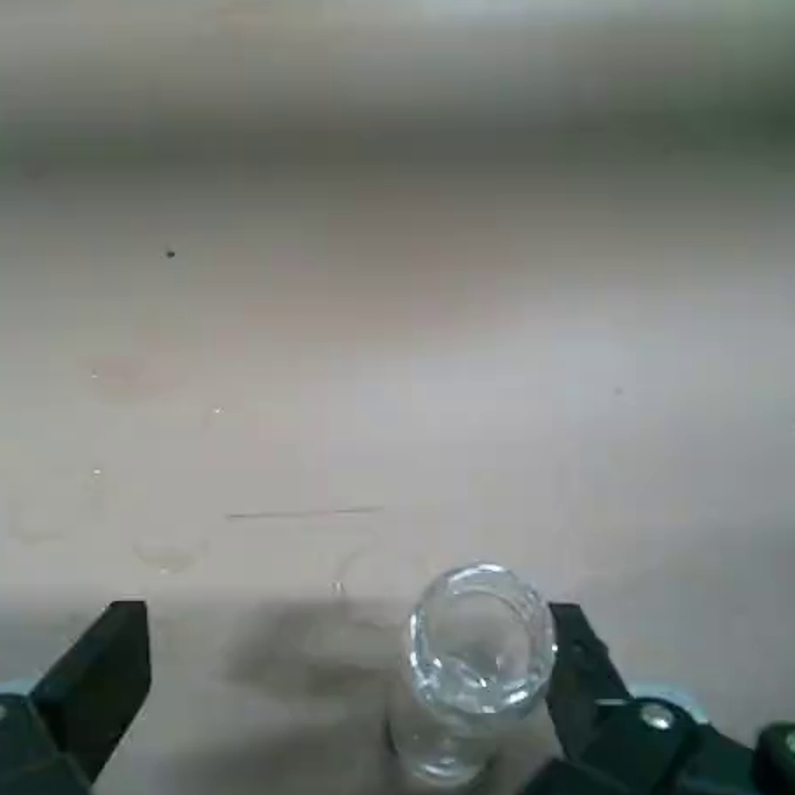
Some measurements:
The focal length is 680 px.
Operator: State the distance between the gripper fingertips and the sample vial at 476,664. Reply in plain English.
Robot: The straight-line distance between the gripper tips and the sample vial at 476,664 is 1.4 inches.
